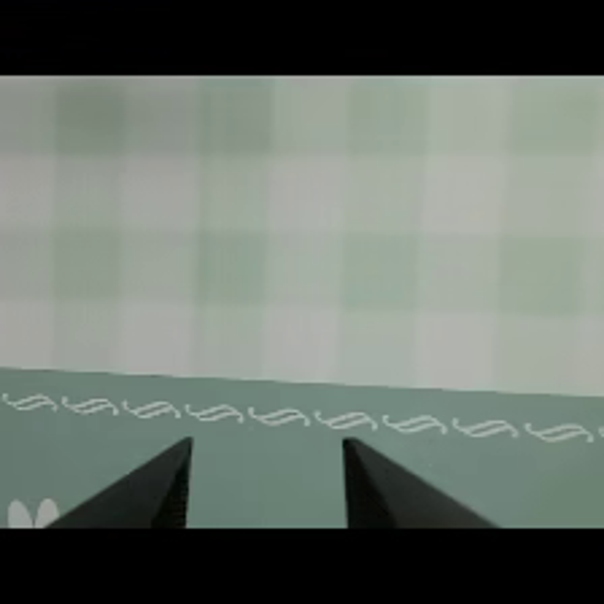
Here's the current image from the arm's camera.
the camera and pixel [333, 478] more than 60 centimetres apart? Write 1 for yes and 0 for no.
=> 0
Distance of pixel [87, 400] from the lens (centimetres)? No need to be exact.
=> I'd say 34 centimetres.
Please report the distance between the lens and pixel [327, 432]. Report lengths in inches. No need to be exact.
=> Somewhere near 13 inches.
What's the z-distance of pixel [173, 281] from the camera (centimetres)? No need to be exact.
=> Approximately 34 centimetres.
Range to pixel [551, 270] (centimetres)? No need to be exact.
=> 31 centimetres from the camera.
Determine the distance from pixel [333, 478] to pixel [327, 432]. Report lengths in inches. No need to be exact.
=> About 1 inch.
